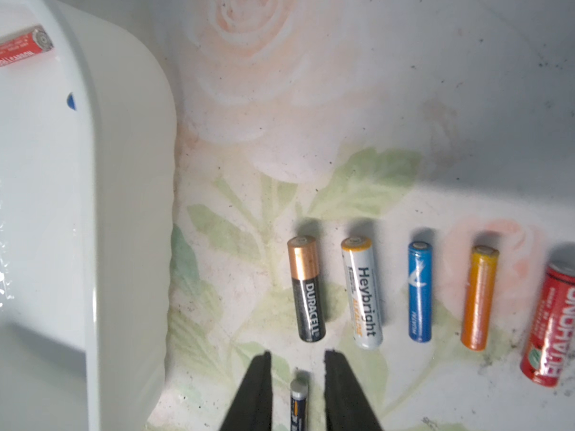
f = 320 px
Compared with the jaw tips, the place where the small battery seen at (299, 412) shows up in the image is lower.
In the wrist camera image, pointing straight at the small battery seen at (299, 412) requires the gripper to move down.
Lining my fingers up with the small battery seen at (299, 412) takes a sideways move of 5 mm right.
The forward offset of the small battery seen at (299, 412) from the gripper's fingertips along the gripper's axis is 42 mm.
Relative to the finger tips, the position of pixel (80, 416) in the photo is lower.
